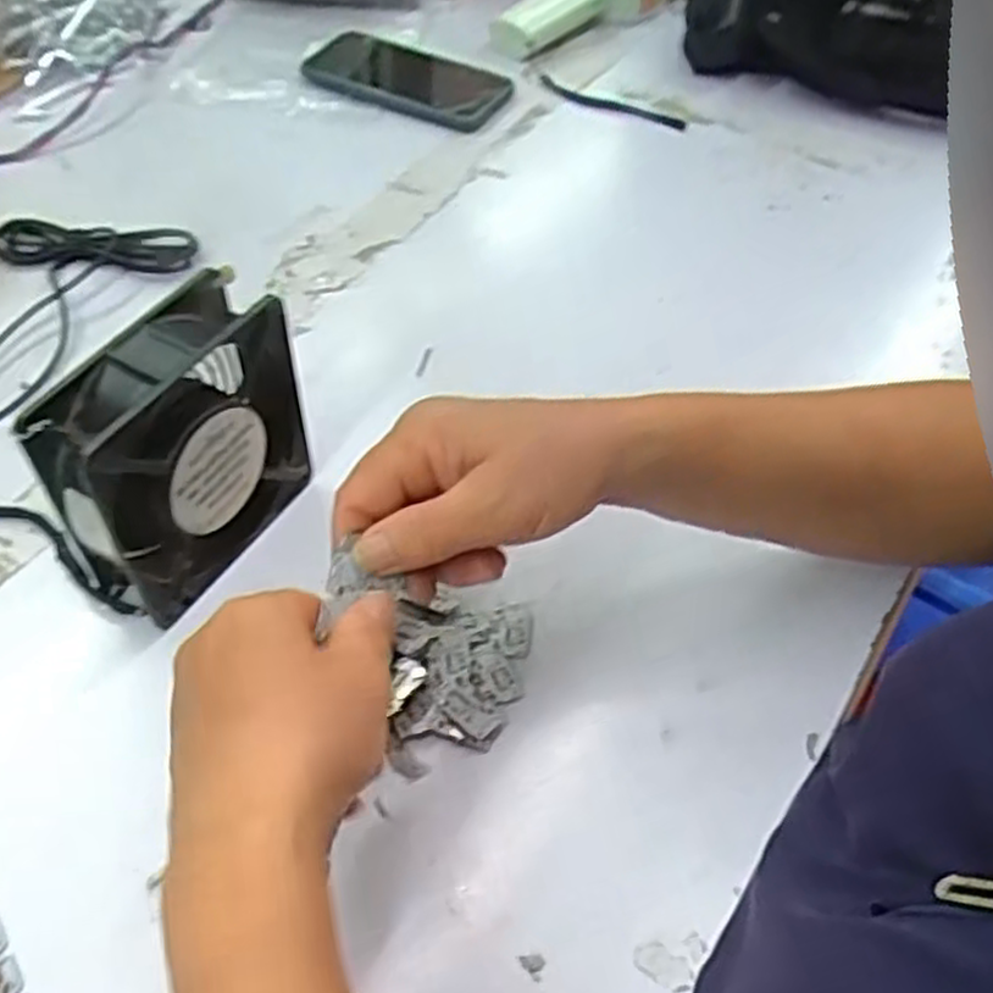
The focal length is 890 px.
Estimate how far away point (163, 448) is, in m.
0.38
